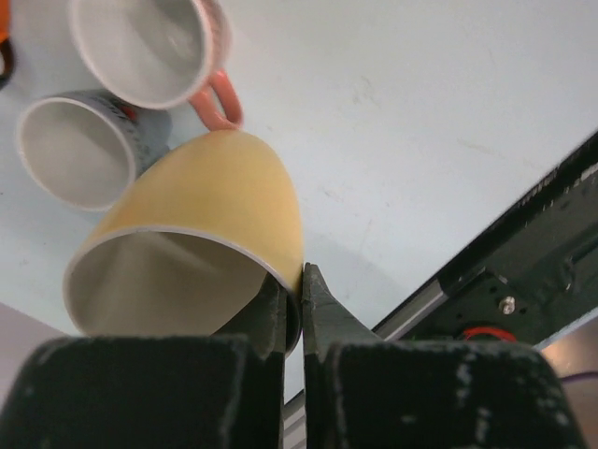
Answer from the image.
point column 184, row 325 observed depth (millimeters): 162
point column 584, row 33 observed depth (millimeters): 234
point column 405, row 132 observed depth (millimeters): 273
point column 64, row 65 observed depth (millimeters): 268
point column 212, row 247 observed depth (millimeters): 184
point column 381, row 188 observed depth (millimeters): 297
